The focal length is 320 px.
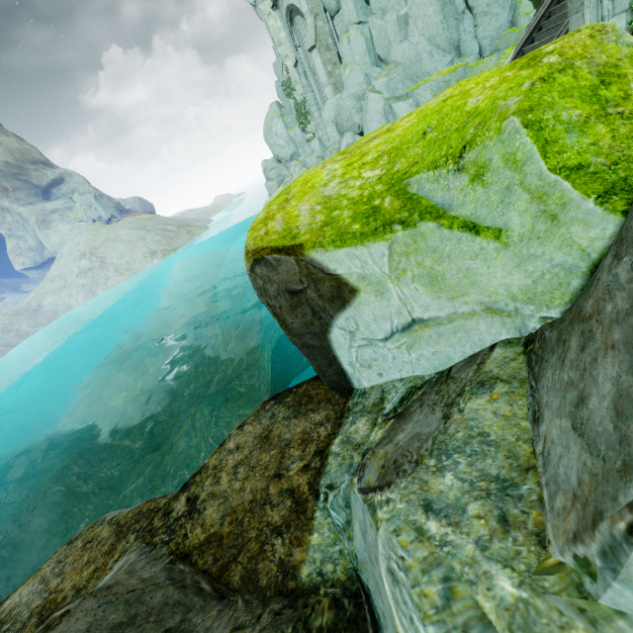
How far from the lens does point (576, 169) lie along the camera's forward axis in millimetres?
1464

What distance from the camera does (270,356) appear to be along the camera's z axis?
44.2 feet

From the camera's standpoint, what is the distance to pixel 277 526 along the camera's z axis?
1929 millimetres

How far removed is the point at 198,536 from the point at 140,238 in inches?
1703

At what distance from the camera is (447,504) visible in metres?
1.15

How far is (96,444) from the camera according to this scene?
20016mm

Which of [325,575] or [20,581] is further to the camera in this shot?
[20,581]

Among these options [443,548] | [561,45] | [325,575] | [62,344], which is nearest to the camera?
[443,548]

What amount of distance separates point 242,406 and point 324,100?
2906 cm

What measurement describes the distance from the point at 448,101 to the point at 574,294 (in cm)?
174

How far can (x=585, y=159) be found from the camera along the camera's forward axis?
1.47 meters

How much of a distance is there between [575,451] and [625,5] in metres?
9.46

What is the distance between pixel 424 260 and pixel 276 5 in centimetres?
3776

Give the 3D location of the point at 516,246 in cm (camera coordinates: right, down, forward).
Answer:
(103, -36, 163)

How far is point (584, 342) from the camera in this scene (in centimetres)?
113

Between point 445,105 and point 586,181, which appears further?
point 445,105

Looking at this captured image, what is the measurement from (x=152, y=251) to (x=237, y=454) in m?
40.6

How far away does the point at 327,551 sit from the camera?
1655mm

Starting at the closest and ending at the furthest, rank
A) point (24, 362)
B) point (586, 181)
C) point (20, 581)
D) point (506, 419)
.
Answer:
point (506, 419)
point (586, 181)
point (20, 581)
point (24, 362)

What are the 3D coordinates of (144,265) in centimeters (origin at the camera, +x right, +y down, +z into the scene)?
(-1982, -588, 3656)

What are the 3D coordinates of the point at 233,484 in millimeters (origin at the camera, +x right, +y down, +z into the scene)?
(-638, 1295, 2445)

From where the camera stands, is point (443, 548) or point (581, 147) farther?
point (581, 147)

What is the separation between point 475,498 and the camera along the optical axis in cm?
112
